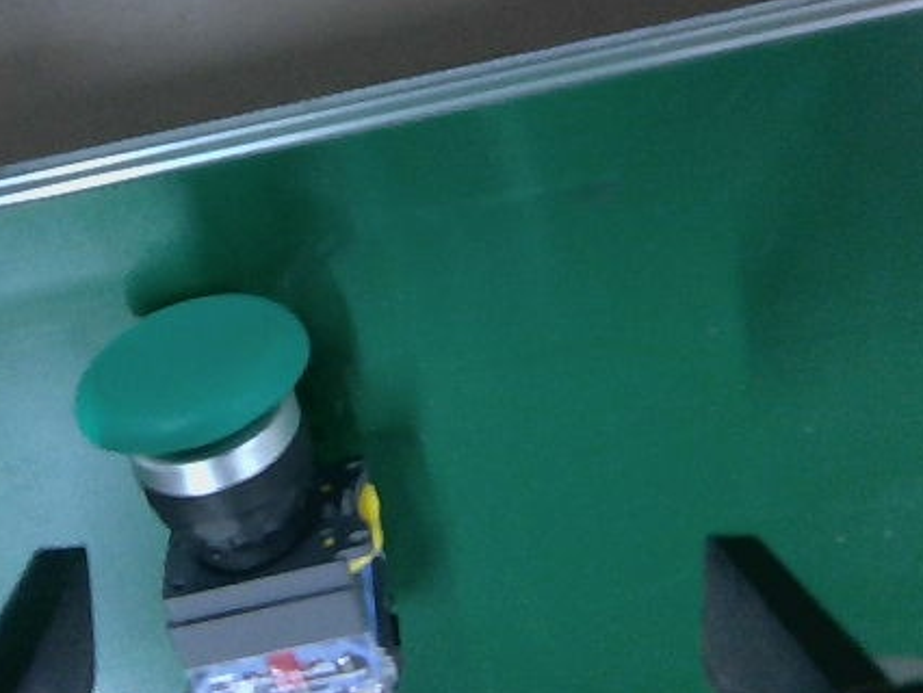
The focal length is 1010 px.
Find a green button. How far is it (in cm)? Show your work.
Pixel: (213, 362)
Edge pixels: (79, 423), (302, 327)
Size in pixels = √((302 - 79)² + (423 - 327)²) = 243 px
True size ≈ 4.0 cm
Distance from the camera = focal length · true size / size in pixels = 1010 · 4.0 / 243 = 16.6 cm
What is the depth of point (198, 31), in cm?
23.1
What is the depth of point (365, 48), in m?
0.231
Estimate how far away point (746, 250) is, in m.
0.172
